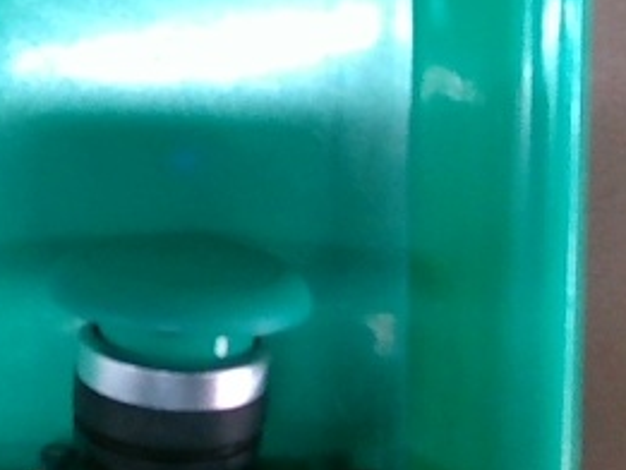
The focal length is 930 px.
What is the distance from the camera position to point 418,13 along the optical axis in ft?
0.502

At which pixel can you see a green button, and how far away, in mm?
(149, 425), 133 mm

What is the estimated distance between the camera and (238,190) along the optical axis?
0.156 metres

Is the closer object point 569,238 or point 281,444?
point 569,238

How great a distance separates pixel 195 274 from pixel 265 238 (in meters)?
0.014

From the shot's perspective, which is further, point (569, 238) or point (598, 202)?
point (598, 202)

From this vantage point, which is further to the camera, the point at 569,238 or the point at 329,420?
the point at 329,420

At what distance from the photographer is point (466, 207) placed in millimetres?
150

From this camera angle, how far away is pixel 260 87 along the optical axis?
15.4 cm

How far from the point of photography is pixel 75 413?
0.139 metres

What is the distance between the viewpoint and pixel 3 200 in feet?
0.500

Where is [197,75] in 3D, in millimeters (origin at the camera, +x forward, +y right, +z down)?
(152, -19, -27)

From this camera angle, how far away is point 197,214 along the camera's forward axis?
15.6cm

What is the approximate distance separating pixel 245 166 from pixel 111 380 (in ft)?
0.142

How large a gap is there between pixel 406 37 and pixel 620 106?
0.038 meters

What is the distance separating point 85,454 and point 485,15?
0.297 ft

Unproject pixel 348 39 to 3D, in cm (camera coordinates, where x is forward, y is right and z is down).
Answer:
(15.4, 0.6, -3.2)

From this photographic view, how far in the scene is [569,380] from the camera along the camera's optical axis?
14.2 cm
